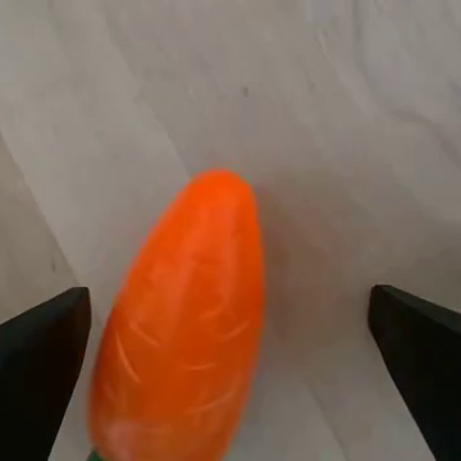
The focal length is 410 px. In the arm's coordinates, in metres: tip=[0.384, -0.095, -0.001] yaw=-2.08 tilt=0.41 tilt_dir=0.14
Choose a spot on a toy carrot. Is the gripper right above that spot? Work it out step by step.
Toy carrot: at (181, 334)
Where the gripper would land: (230, 302)
Gap right in the image ≈ -0.007 m
Gap up in the image ≈ -0.003 m
Image right, in the arm's axes = (cos(yaw), sin(yaw)) = (cos(-2.08), sin(-2.08)) = (-0.487, -0.873)
Image up, in the arm's axes = (-sin(yaw), cos(yaw)) = (0.873, -0.487)
Move = gap right · image right + gap up · image up = -0.007 · (-0.487, -0.873) + (-0.003) · (0.873, -0.487) = (0.001, 0.008) m
Goal = tip + move = (0.384, -0.095) + (0.001, 0.008) = (0.385, -0.087) m
Distance to move = √(0.001² + 0.008²) = 0.008 m
Lined up (within 0.02 m)? 0.008 < 0.02, so yes
